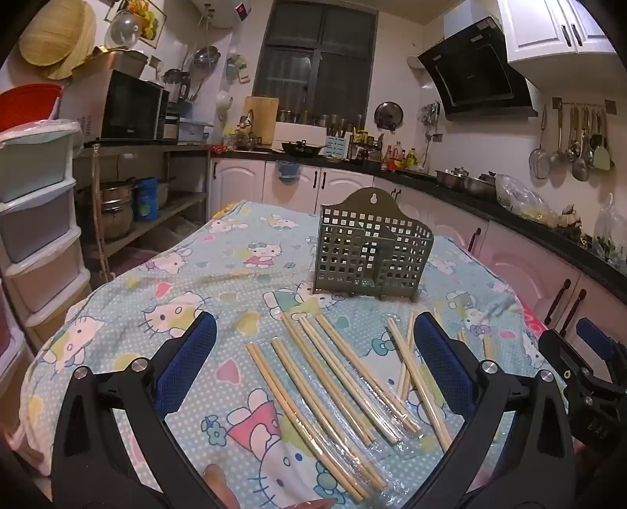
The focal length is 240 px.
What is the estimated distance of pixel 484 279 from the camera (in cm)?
49.6

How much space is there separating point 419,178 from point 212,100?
1740mm

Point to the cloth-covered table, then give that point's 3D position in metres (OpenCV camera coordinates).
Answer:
[157,282], at (-0.234, 0.049, 0.308)

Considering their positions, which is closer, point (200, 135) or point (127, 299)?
point (127, 299)

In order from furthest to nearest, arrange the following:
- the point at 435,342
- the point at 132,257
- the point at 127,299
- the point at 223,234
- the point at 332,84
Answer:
the point at 332,84, the point at 132,257, the point at 223,234, the point at 127,299, the point at 435,342

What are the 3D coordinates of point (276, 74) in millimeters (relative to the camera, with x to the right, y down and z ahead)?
(-373, -1811, 2000)

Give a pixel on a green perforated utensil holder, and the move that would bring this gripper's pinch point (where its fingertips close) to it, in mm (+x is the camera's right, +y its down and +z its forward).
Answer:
[372,251], offset (92, -33, 231)

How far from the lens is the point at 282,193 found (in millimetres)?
1763

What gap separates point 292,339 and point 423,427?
6.87 inches

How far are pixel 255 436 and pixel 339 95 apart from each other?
101.73 inches

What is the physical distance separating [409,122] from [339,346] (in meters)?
2.475

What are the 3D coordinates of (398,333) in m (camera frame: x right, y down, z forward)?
(0.108, 0.105, 0.279)

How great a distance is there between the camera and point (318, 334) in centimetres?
27.6

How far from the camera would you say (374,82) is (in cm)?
195.1

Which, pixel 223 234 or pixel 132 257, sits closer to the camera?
pixel 223 234

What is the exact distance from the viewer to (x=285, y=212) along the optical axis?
0.778m

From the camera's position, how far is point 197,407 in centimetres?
15.6

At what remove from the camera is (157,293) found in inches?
11.43

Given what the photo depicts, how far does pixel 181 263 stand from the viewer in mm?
373
